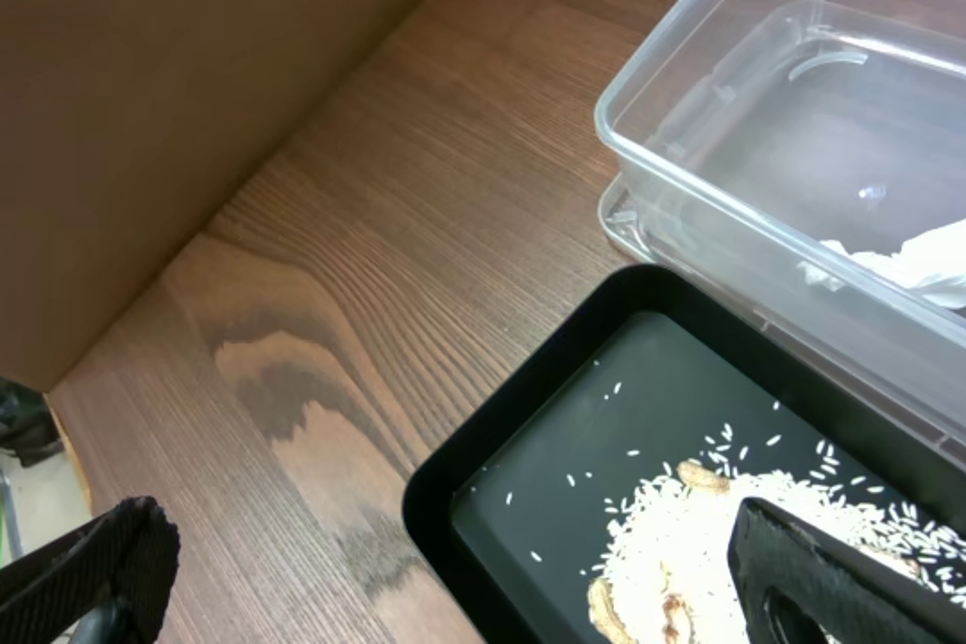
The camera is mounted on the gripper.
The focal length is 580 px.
How far is the white tissue from the end of the gripper fingers? 27.3 cm
How far must the arm move sideways so the gripper is aligned with the black tray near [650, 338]? 10.9 cm to the right
fingertips to the black tray, forward component along the tool axis only? 21.3 cm
